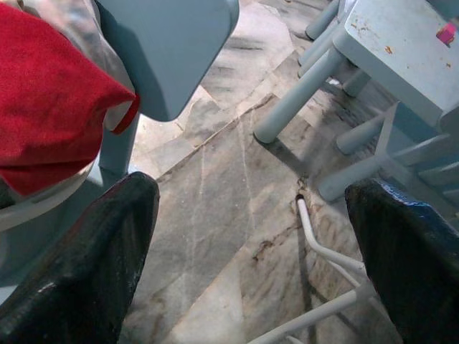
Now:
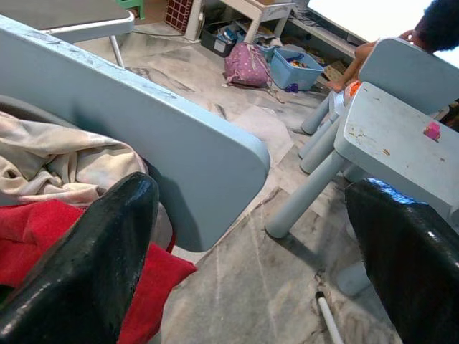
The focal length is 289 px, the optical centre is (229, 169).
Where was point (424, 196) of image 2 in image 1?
[417, 99]
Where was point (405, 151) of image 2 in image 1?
[410, 52]
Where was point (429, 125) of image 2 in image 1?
[445, 28]
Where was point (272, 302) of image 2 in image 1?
[253, 200]
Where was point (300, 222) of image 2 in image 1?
[289, 129]
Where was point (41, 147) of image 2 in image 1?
out of view
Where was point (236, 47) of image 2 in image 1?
out of view
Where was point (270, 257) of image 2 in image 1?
[255, 160]
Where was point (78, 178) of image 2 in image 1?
out of view
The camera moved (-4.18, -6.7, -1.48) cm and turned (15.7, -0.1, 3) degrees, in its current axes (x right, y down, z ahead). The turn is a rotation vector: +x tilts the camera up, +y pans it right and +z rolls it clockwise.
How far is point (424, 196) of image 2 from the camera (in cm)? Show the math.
Match in image 1: (417, 99)
Lens distortion: small
With the camera's turn undone = (417, 99) rotated by (-15.7, 0.1, -3) degrees = (410, 170)
Shift in y = 170 - 196 = -26 px
Pixels from centre = 170 - 169 = 1 px
Depth = (focal length * move down - pixels from centre * move ahead) / shift = (289 * (-6.7) - 1 * (-1.48)) / (-26) = (-1936.3 - (-1.48)) / (-26) = -1934.82 / (-26) = 74.4 cm
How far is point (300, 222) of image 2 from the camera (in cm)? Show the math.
Match in image 1: (289, 129)
Lens distortion: small
With the camera's turn undone = (289, 129) rotated by (-15.7, 0.1, -3) degrees = (289, 206)
Shift in y = 206 - 222 = -16 px
Pixels from centre = 206 - 169 = 37 px
Depth = (focal length * move down - pixels from centre * move ahead) / shift = (289 * (-6.7) - 37 * (-1.48)) / (-16) = (-1936.3 - (-54.76)) / (-16) = -1881.54 / (-16) = 117.6 cm
